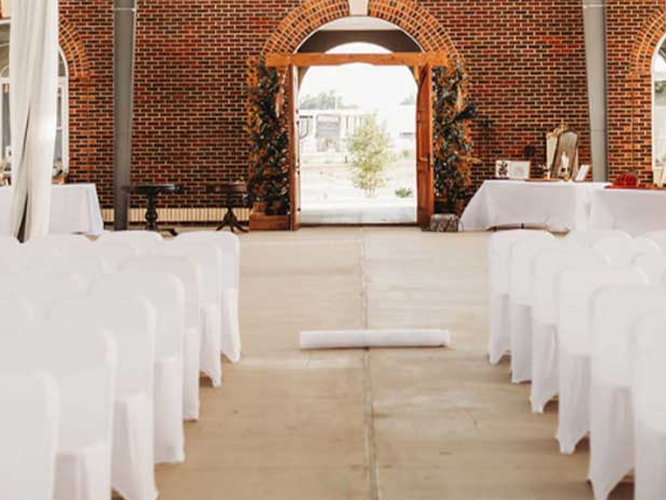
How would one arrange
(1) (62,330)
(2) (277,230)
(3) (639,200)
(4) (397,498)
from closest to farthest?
(1) (62,330)
(4) (397,498)
(3) (639,200)
(2) (277,230)

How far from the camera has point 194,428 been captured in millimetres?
4287

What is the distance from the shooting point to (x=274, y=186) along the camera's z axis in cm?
1355

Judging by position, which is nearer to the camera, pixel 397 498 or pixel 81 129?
pixel 397 498

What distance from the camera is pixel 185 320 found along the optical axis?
4.43 metres

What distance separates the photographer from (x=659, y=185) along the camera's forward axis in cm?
1114

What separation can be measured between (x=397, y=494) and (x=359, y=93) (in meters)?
18.1

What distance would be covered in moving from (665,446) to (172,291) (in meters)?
1.94

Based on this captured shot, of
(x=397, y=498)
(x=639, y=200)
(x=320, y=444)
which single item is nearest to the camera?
(x=397, y=498)

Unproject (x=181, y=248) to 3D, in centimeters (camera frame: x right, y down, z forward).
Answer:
(-80, -1, 519)

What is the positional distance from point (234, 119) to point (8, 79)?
333cm

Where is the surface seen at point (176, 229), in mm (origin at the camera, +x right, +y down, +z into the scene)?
(-2140, -287, 13415)

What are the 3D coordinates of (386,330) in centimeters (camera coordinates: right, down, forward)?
(32, 48, 603)

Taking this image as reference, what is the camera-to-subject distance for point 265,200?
13.6 meters

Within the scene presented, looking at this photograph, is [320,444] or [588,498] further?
[320,444]

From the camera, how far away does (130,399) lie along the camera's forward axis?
3158 mm

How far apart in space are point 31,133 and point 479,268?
4343mm

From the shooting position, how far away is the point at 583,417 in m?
3.88

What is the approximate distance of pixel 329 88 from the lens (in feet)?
70.8

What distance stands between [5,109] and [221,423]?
10794 mm

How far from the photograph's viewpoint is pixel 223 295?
548 centimetres

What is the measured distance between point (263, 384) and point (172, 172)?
9.27 m

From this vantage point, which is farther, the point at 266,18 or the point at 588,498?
the point at 266,18
